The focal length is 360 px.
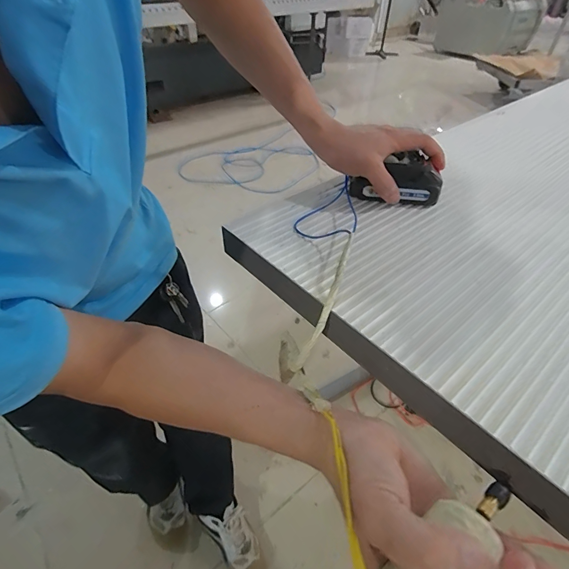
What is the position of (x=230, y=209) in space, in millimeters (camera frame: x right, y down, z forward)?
(-345, -485, 2342)

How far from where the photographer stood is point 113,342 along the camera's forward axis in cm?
34.5

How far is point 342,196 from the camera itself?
19.45 inches

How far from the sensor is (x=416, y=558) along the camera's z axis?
187mm

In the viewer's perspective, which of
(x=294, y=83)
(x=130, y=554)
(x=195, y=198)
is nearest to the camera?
(x=294, y=83)

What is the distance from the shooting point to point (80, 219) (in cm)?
29.9

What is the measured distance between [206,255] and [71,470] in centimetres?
114.3

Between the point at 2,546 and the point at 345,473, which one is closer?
the point at 345,473

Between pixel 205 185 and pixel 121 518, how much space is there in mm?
1919

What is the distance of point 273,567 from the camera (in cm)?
98.7

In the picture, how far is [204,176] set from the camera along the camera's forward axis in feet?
8.157

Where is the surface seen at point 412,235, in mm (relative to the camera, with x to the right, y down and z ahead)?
(151, -58, 431)

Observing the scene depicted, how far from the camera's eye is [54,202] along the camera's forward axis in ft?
0.873

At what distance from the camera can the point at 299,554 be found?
1005mm

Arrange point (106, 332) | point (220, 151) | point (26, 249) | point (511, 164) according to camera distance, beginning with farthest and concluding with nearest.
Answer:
point (220, 151) → point (511, 164) → point (106, 332) → point (26, 249)

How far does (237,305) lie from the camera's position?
5.594ft

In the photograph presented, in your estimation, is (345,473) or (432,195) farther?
(432,195)

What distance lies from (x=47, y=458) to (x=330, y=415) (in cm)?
123.3

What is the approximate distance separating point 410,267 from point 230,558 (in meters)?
0.929

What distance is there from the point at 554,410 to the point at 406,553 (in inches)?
6.63

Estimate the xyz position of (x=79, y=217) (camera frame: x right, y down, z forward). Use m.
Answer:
(-0.168, -0.055, 0.297)

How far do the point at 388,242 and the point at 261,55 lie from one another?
10.50 inches

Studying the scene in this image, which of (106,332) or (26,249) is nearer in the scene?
(26,249)
